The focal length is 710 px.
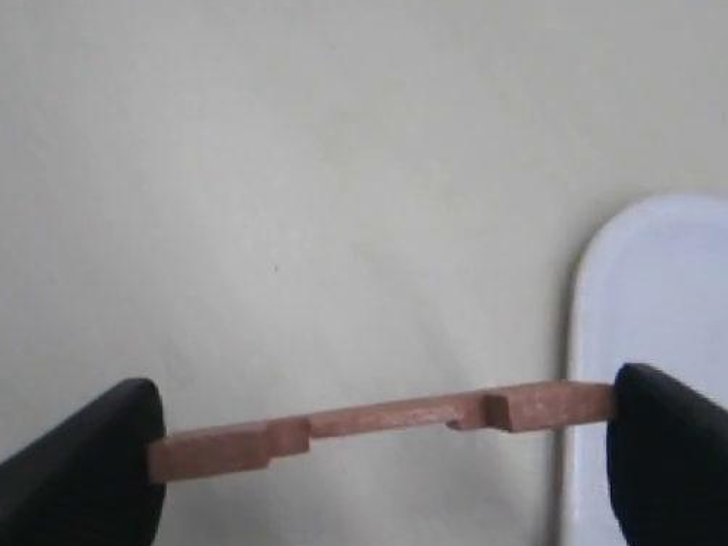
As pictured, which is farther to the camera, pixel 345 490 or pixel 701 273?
pixel 701 273

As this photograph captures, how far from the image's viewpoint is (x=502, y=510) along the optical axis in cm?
18.5

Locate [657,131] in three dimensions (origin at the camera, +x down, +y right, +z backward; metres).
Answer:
(-0.042, 0.086, -0.212)

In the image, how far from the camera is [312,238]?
18.9 cm

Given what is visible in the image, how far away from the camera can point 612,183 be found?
0.206 meters

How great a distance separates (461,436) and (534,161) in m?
0.079

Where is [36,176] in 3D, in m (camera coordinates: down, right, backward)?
(-0.024, -0.083, -0.181)

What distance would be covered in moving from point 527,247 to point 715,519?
11.6 cm

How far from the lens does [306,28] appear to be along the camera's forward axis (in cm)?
20.2

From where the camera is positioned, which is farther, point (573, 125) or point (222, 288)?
point (573, 125)

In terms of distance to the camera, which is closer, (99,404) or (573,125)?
(99,404)

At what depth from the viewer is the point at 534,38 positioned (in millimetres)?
212

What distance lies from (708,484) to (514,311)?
106 mm

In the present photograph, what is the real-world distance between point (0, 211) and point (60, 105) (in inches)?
1.23

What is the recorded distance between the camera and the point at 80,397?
6.84 inches

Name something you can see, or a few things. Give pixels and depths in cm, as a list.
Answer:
- notched stick (382, 418): 11.1 cm

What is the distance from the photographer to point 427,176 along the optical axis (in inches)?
7.80

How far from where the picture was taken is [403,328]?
0.620ft
